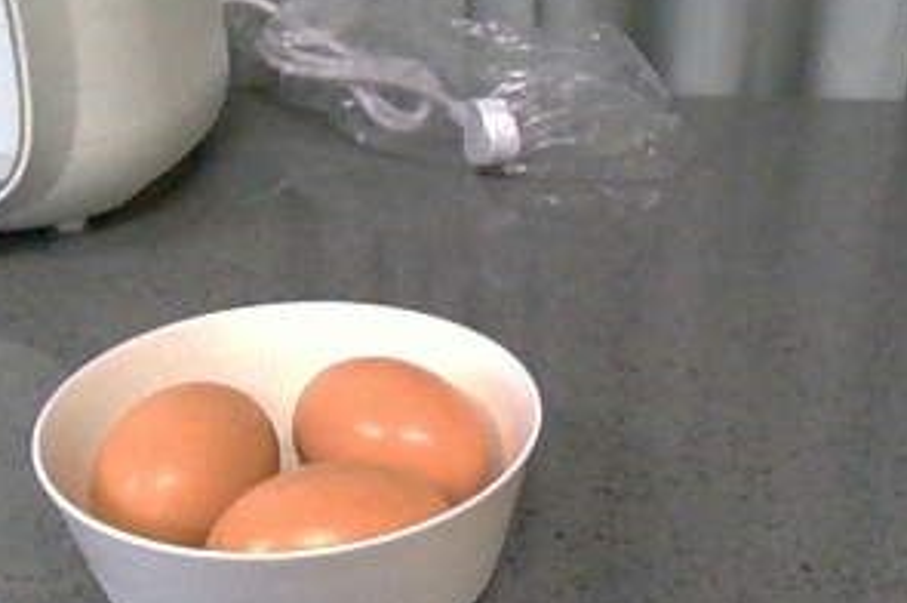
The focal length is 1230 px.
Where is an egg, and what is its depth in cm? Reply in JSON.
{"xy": [324, 506], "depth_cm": 26.4}
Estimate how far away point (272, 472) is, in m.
0.304
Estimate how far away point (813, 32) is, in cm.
73.8
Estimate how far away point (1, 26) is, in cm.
42.7
